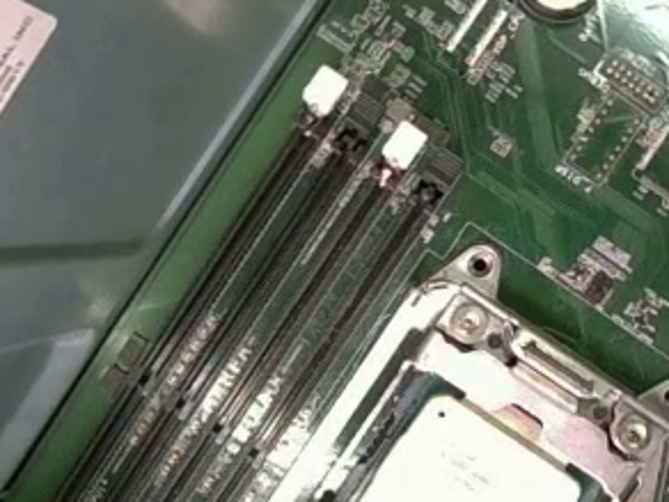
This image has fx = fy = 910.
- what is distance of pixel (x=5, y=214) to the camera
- 0.135 m
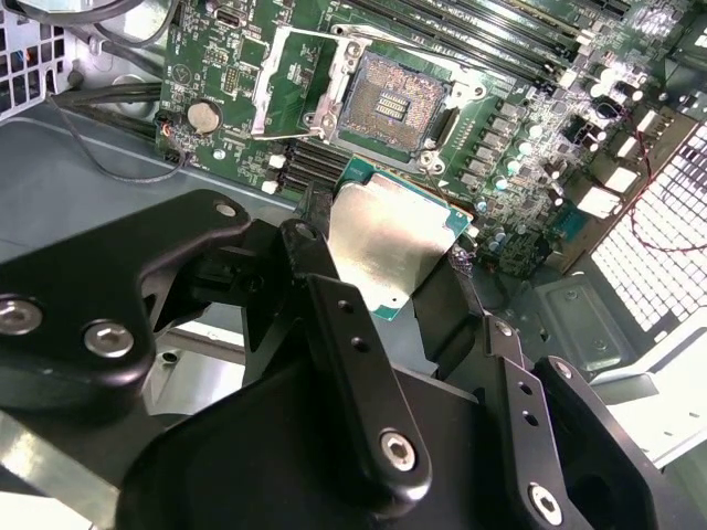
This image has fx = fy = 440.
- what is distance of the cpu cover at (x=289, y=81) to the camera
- 0.276 m
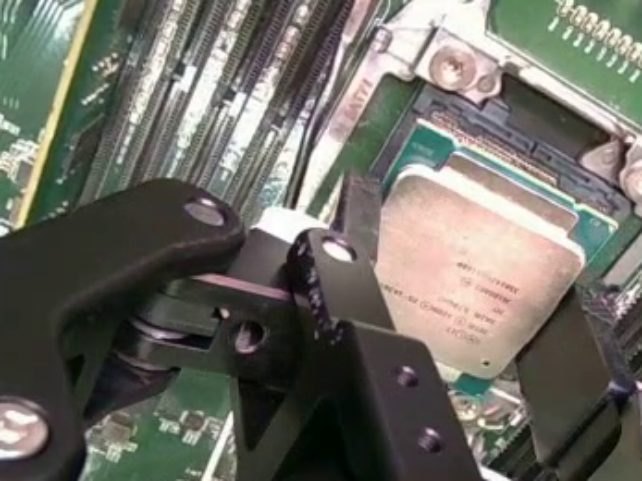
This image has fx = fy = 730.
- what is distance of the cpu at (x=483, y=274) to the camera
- 0.145 m
